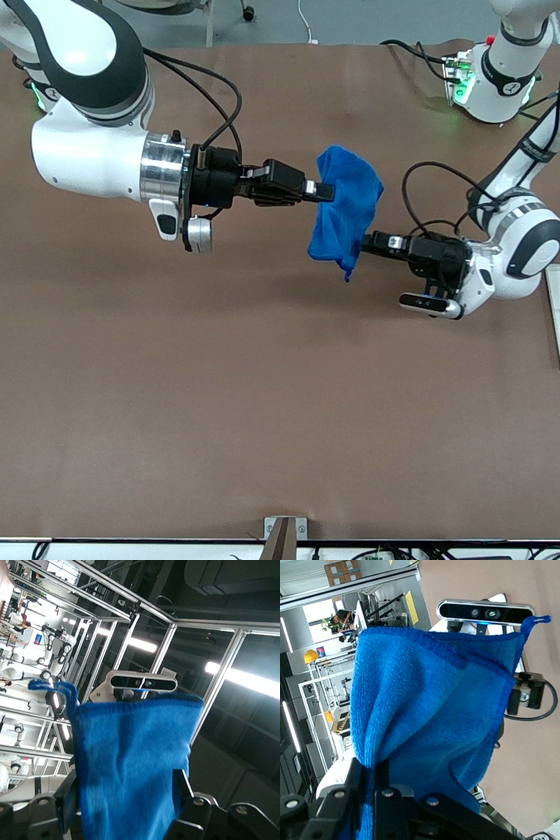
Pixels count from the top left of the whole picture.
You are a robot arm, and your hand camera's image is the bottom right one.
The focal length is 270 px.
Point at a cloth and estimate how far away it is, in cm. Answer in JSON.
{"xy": [435, 708], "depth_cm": 14.8}
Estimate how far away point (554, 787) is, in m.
0.753
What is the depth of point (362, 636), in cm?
15.6
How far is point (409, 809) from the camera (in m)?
0.111
